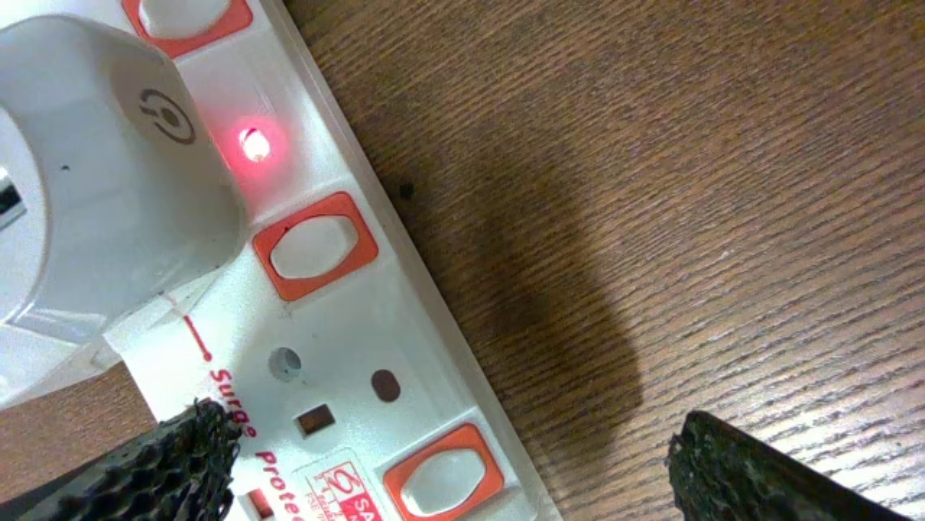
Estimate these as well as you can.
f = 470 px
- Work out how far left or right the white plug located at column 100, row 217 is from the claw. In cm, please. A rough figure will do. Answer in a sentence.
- For the fingers to line up with the white plug located at column 100, row 217, the hand should shift 5 cm left.
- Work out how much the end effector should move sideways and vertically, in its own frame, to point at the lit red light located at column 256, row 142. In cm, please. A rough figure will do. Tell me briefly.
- Move 4 cm left and 5 cm up.
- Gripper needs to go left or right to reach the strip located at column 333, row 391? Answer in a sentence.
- In this image, the strip located at column 333, row 391 sits on the gripper's left.
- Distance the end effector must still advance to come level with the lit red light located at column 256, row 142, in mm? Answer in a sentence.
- The approach depth from the fingertips to the lit red light located at column 256, row 142 is about 23 mm.
